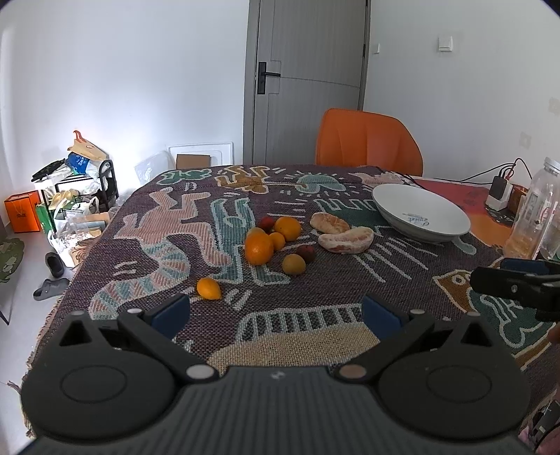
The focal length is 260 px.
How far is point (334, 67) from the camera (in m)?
1.548
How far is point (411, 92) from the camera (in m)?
1.179
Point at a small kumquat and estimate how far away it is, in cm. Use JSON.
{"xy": [208, 288], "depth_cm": 26.0}
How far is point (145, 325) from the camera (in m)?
0.079
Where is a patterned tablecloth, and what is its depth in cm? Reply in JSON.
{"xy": [196, 228], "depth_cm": 37.5}
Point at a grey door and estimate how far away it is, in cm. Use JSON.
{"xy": [308, 77], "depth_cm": 156.4}
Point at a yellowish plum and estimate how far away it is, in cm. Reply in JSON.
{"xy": [293, 264], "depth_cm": 30.3}
